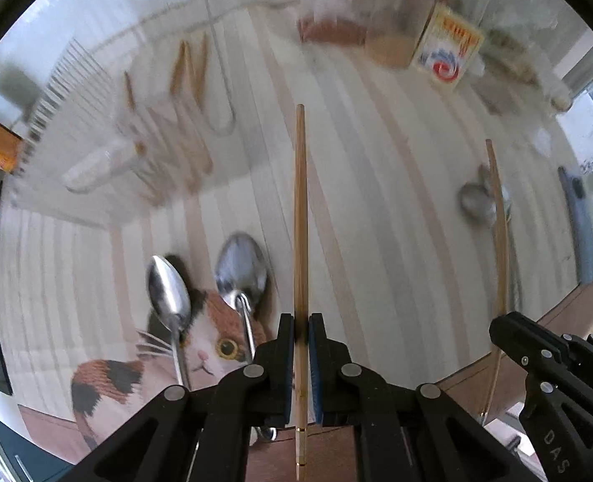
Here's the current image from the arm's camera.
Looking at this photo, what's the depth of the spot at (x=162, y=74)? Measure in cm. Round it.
~22 cm
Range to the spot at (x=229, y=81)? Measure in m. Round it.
~0.21 m
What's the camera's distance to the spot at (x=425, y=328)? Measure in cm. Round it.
~17 cm
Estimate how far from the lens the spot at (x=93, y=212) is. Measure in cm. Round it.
~19 cm
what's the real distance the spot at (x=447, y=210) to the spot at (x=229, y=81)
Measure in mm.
~234 mm
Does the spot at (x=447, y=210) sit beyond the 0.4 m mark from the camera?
no
